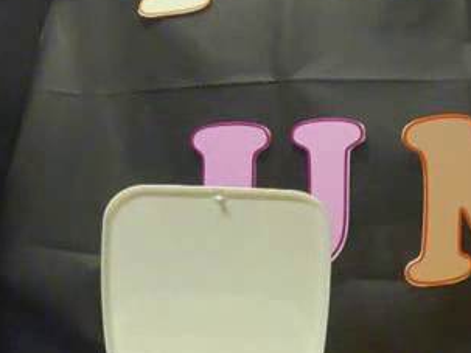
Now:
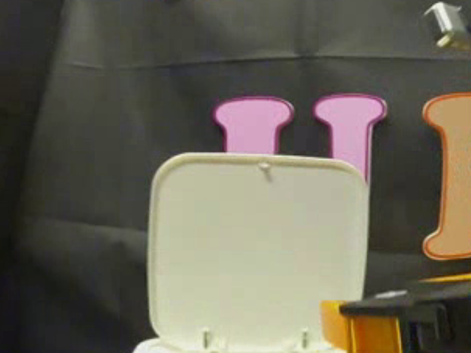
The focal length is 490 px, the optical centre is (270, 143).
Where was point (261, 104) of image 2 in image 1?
[239, 130]
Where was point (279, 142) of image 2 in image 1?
[255, 169]
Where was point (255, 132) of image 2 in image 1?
[232, 159]
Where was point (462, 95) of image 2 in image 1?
[442, 117]
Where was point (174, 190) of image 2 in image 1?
[127, 224]
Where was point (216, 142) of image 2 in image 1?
[193, 169]
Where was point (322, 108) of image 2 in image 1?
[300, 133]
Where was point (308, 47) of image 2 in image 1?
[285, 70]
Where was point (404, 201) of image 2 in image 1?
[385, 227]
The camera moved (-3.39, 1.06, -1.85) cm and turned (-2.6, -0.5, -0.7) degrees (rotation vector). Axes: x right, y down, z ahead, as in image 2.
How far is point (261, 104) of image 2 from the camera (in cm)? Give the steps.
In image 1: (239, 130)
Lens distortion: too large to triangulate
Depth by eye ~ 90.5 cm
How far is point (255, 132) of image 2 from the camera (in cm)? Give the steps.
In image 1: (232, 159)
Lens distortion: small
Without the rotation = (232, 159) rotated by (2.6, 0.5, 0.7) degrees = (236, 136)
Disparity in x = 236 - 255 = -19 px
Pixels from centre = 236 - 270 = -34 px
Depth = (focal length * move right - pixels from centre * move ahead) / disparity = (490 * (-3.39) - (-34) * (-1.85)) / (-19) = (-1661.1 - 62.9) / (-19) = -1724 / (-19) = 90.7 cm
